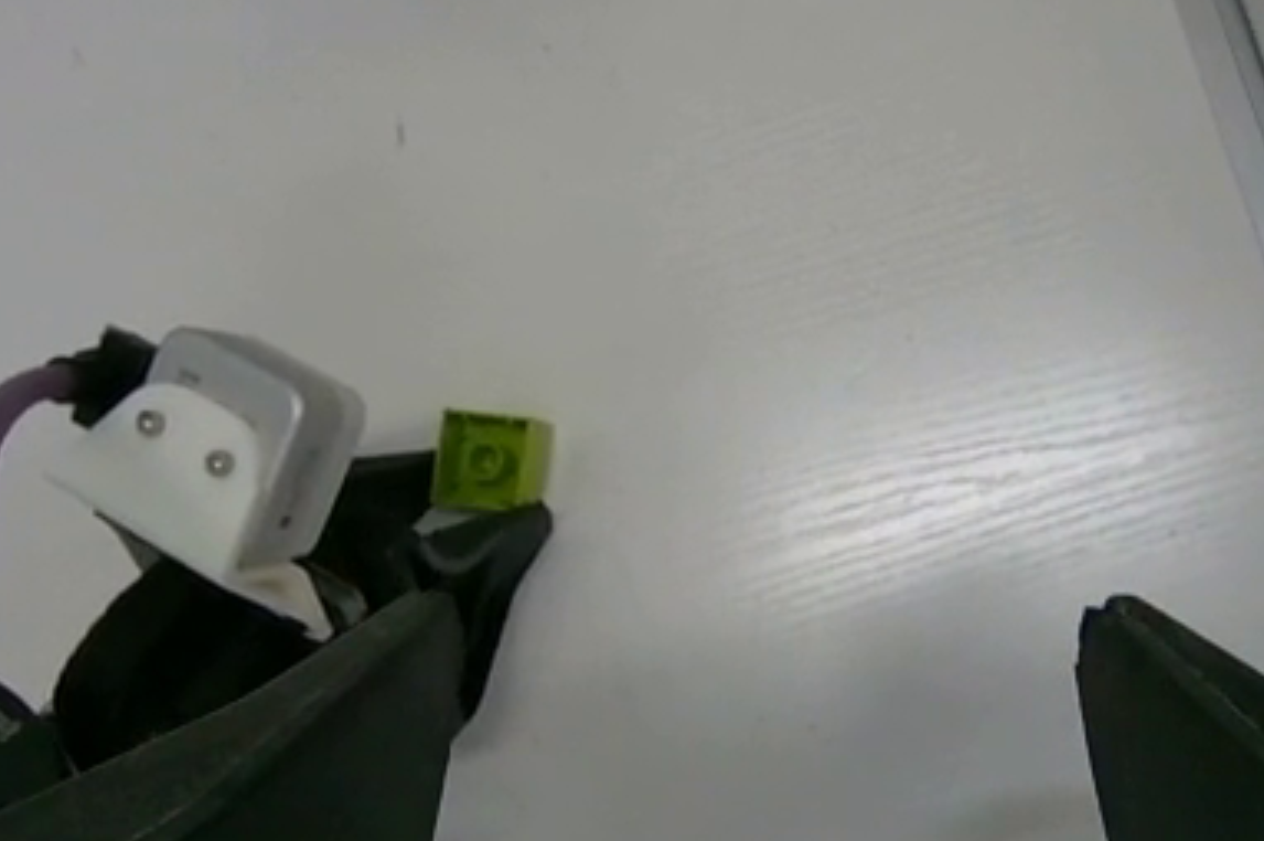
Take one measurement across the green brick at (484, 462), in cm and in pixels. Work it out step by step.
Actual size ≈ 3.6 cm
Edges: (439, 457), (547, 469)
Size in pixels = √((547 - 439)² + (469 - 457)²) = 109 px
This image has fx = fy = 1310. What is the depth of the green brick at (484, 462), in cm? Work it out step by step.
Depth = focal length × actual size / size in pixels = 1310 × 3.6 / 109 = 43.3 cm
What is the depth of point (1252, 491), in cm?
41.8
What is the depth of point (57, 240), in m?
0.480
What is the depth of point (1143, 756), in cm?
12.3
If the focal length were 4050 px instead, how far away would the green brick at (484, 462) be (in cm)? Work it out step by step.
Depth = focal length × actual size / size in pixels = 4050 × 3.6 / 109 = 133.8 cm
